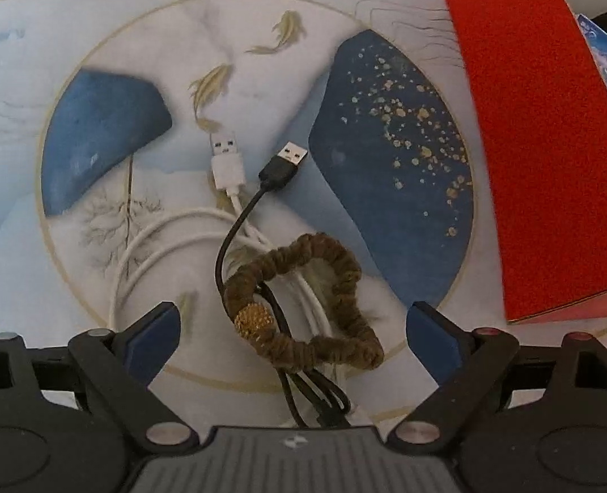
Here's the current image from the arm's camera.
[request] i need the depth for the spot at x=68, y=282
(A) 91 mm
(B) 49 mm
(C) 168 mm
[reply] (C) 168 mm
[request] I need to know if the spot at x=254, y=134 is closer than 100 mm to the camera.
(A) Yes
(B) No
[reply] (B) No
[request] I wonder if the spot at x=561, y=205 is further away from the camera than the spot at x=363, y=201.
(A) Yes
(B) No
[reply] (B) No
